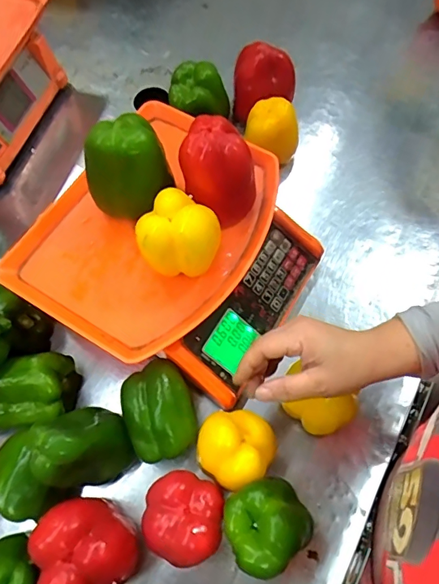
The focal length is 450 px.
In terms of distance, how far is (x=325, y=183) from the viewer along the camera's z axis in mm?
637

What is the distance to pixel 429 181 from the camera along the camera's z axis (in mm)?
644

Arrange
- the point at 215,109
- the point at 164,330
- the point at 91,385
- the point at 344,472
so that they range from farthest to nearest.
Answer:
the point at 215,109 > the point at 91,385 > the point at 344,472 > the point at 164,330

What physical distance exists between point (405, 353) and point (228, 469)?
19.6 centimetres

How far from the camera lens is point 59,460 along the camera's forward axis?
400mm

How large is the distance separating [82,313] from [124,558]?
0.23 metres

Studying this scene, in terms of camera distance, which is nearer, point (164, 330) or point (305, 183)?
point (164, 330)

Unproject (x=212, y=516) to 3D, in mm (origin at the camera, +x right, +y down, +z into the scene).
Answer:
(-6, 212, 421)

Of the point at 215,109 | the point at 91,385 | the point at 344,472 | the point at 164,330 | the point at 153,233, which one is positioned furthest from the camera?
the point at 215,109

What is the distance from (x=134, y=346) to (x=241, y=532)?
0.630 ft

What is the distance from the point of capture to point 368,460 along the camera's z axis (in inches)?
19.49

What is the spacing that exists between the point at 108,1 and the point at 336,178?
0.56 m

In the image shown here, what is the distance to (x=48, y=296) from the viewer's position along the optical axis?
0.45 meters

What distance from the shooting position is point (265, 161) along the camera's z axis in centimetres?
50.5

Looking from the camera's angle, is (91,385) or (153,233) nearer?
(153,233)

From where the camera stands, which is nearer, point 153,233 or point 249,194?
point 153,233

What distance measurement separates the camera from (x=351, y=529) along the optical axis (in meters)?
0.47

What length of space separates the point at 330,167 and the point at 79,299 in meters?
0.40

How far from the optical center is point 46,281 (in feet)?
1.52

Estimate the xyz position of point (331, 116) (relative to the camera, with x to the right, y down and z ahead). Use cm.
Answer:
(17.0, -26.9, 68.3)

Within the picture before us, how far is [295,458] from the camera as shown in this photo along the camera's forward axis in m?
0.50

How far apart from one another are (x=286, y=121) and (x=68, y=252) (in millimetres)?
332

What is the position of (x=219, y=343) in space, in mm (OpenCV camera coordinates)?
(0, 57, 498)
